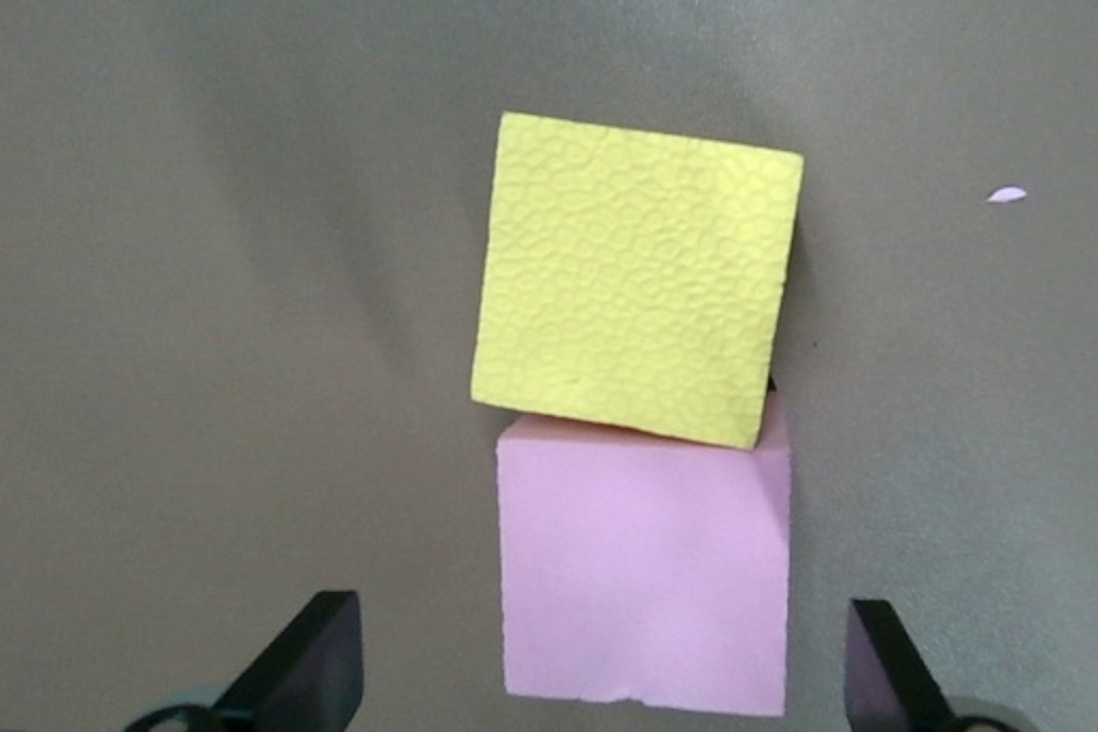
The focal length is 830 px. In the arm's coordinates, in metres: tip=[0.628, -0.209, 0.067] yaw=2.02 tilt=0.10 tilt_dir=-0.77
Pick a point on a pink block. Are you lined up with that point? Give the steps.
Pink block: at (643, 543)
Spot straight below the gripper: (617, 606)
Offset right in the image: about 0.006 m
Offset up in the image: about 0.014 m
Image right, in the arm's axes = (cos(yaw), sin(yaw)) = (cos(2.02), sin(2.02)) = (-0.434, 0.901)
Image up, in the arm's axes = (-sin(yaw), cos(yaw)) = (-0.901, -0.434)
Move = offset right * image right + offset up * image up = 0.006 * (-0.434, 0.901) + 0.014 * (-0.901, -0.434) = (-0.015, -0.001) m
Target = tip + move = (0.628, -0.209) + (-0.015, -0.001) = (0.613, -0.210) m
Distance to move = sqrt((-0.015)^2 + (-0.001)^2) = 0.015 m
Lined up (within 0.02 m)? 0.015 < 0.02, so yes
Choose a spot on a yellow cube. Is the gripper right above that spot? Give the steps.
Yellow cube: at (639, 243)
Spot straight below the gripper: (617, 606)
Offset right in the image: about 0.006 m
Offset up in the image: about 0.078 m
Image right, in the arm's axes = (cos(yaw), sin(yaw)) = (cos(2.02), sin(2.02)) = (-0.434, 0.901)
Image up, in the arm's axes = (-sin(yaw), cos(yaw)) = (-0.901, -0.434)
Move = offset right * image right + offset up * image up = 0.006 * (-0.434, 0.901) + 0.078 * (-0.901, -0.434) = (-0.073, -0.028) m
Target = tip + move = (0.628, -0.209) + (-0.073, -0.028) = (0.555, -0.237) m
Distance to move = sqrt((-0.073)^2 + (-0.028)^2) = 0.078 m
Lined up (within 0.02 m)? 0.078 >= 0.02, so no
